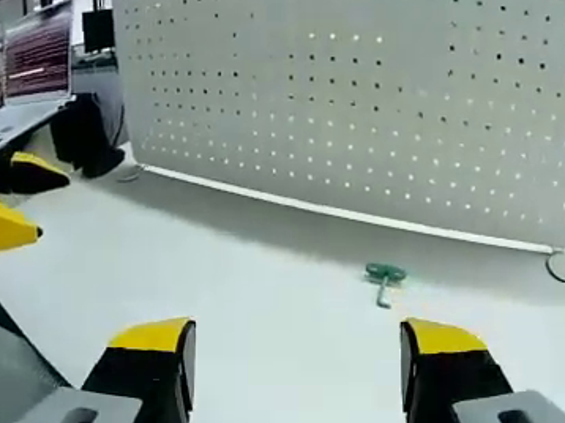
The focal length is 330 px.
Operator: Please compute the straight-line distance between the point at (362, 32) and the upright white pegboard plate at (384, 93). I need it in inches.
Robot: 2.8 inches
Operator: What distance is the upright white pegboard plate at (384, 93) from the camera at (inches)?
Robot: 13.1 inches
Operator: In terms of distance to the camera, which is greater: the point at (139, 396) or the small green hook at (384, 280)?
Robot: The small green hook at (384, 280)
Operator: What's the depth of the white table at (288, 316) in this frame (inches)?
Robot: 12.2 inches
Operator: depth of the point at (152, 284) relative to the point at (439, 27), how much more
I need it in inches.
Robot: 2.9 inches
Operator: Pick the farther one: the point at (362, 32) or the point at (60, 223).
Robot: The point at (60, 223)
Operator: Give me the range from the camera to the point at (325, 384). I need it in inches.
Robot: 9.7 inches
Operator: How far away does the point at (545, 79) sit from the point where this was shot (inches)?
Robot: 9.6 inches
